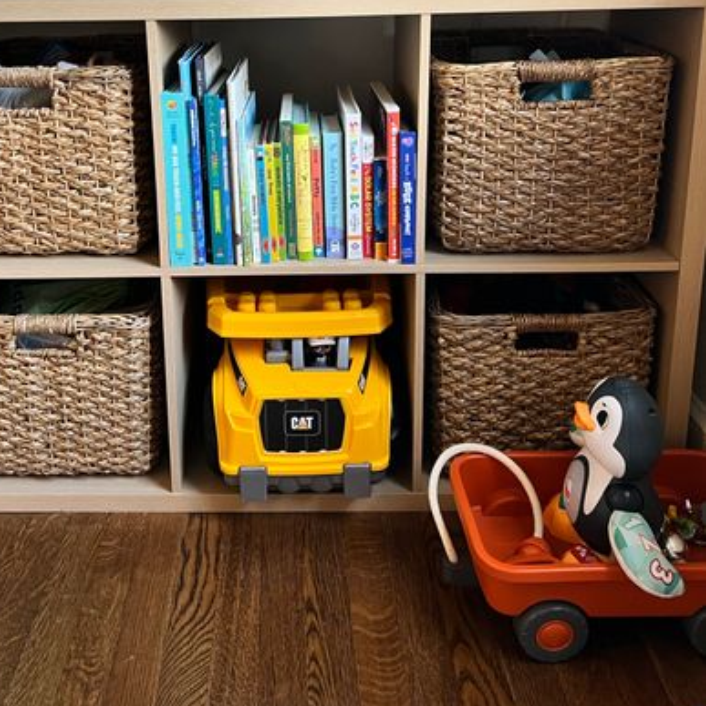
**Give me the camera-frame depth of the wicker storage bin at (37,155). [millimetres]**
Close to 1930 millimetres.

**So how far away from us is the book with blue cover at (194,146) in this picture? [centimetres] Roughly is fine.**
193 centimetres.

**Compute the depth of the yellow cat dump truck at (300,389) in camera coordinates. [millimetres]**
The yellow cat dump truck at (300,389) sits about 1955 millimetres away.

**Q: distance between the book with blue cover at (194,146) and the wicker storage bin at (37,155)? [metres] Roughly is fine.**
0.21 metres or so.

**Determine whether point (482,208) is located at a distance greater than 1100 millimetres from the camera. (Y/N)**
Y

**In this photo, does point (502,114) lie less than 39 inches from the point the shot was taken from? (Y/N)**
N

